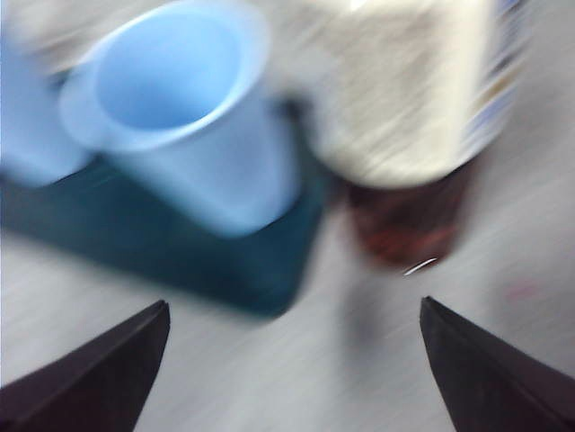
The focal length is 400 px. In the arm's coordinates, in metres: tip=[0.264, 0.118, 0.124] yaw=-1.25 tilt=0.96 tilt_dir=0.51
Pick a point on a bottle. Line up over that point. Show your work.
Bottle: at (410, 80)
Where the gripper would land: (346, 377)
Error right in the picture ≈ 0.040 m
Error up in the picture ≈ 0.041 m
Picture right, in the arm's axes = (cos(yaw), sin(yaw)) = (cos(-1.25), sin(-1.25)) = (0.315, -0.949)
Picture up, in the arm's axes = (-sin(yaw), cos(yaw)) = (0.949, 0.315)
Move = error right * picture right + error up * picture up = 0.040 * (0.315, -0.949) + 0.041 * (0.949, 0.315) = (0.052, -0.025) m
Target = tip + move = (0.264, 0.118) + (0.052, -0.025) = (0.316, 0.093) m
Distance to move = sqrt(0.052^2 + (-0.025)^2) = 0.058 m
Lined up before moving (within 0.02 m)? 0.058 >= 0.02, so no
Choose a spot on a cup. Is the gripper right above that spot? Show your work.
Cup: at (164, 98)
Where the gripper would land: (346, 377)
Error right in the picture ≈ -0.077 m
Error up in the picture ≈ 0.129 m
Picture right, in the arm's axes = (cos(yaw), sin(yaw)) = (cos(-1.25), sin(-1.25)) = (0.315, -0.949)
Picture up, in the arm's axes = (-sin(yaw), cos(yaw)) = (0.949, 0.315)
Move = error right * picture right + error up * picture up = -0.077 * (0.315, -0.949) + 0.129 * (0.949, 0.315) = (0.098, 0.114) m
Target = tip + move = (0.264, 0.118) + (0.098, 0.114) = (0.362, 0.232) m
Distance to move = sqrt(0.098^2 + 0.114^2) = 0.150 m
Lined up (within 0.02 m)? 0.150 >= 0.02, so no
